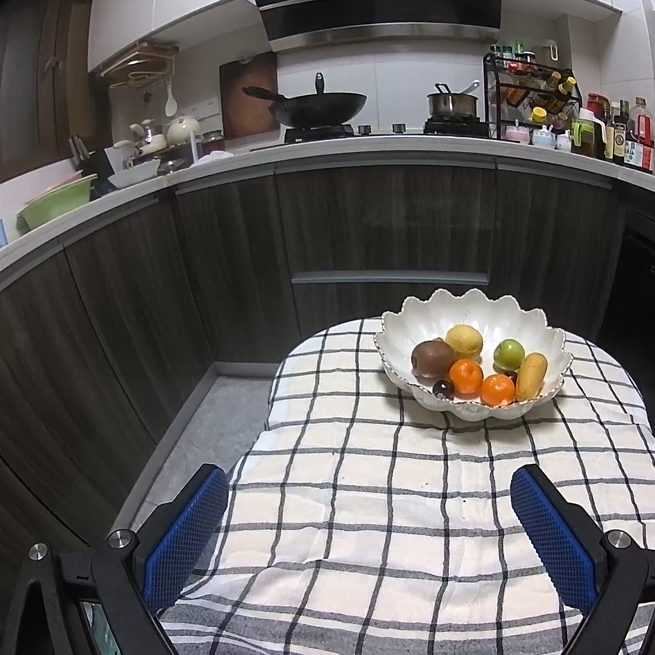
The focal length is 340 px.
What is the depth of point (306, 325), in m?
1.115
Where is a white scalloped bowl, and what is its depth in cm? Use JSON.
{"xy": [499, 320], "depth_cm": 55.8}
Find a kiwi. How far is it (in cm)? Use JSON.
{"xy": [433, 358], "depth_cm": 46.5}
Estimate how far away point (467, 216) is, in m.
0.836
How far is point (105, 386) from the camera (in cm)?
70.1
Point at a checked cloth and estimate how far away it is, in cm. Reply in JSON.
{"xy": [371, 573], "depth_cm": 28.0}
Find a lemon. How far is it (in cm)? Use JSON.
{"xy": [464, 338], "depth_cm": 48.7}
